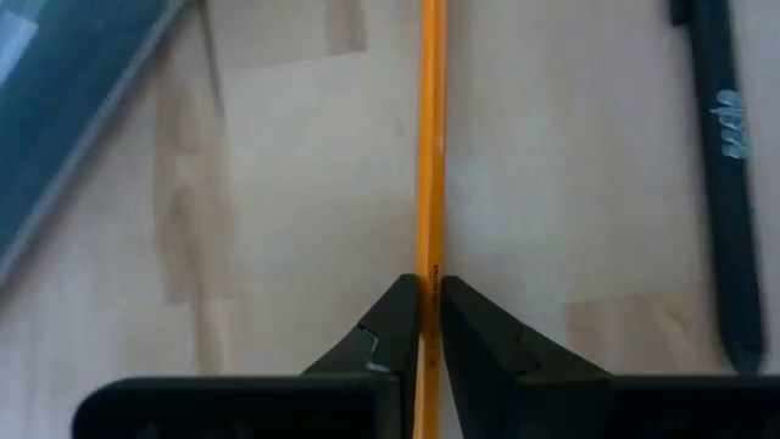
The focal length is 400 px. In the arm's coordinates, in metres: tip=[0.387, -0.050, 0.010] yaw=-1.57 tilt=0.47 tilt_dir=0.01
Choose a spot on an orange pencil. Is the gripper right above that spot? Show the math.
Orange pencil: at (429, 145)
Where the gripper would land: (429, 292)
Gap right in the picture ≈ 0.000 m
Gap up in the picture ≈ 0.041 m
Picture right, in the arm's axes = (cos(yaw), sin(yaw)) = (cos(-1.57), sin(-1.57)) = (0.001, -1.000)
Picture up, in the arm's axes = (-sin(yaw), cos(yaw)) = (1.000, 0.001)
Move = gap right · picture right + gap up · picture up = 0.000 · (0.001, -1.000) + 0.041 · (1.000, 0.001) = (0.041, 0.000) m
Goal = tip + move = (0.387, -0.050) + (0.041, 0.000) = (0.428, -0.050) m
Length of the move = √(0.041² + 0.000²) = 0.041 m
Lined up (within 0.02 m)? 0.041 ≥ 0.02, so no
